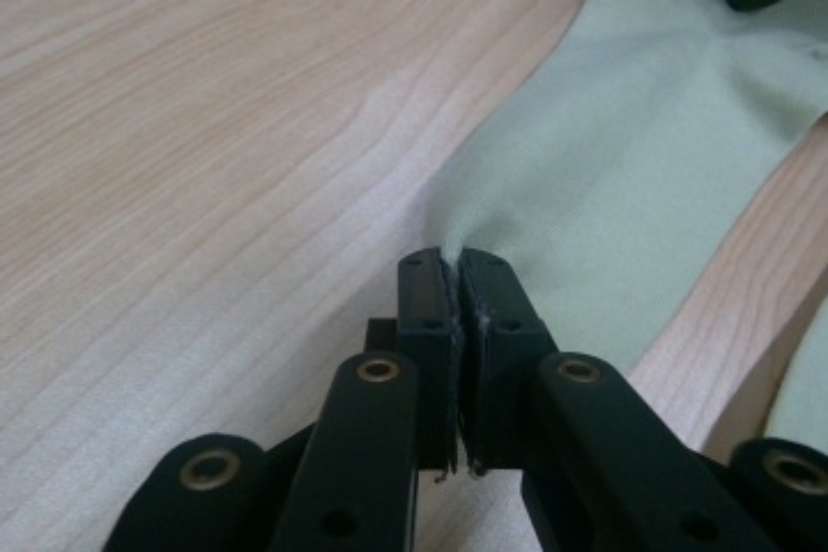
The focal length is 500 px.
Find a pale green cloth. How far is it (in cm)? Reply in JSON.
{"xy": [601, 182], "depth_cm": 12.4}
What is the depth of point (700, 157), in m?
0.134
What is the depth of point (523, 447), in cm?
7.8
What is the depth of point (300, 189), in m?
0.132
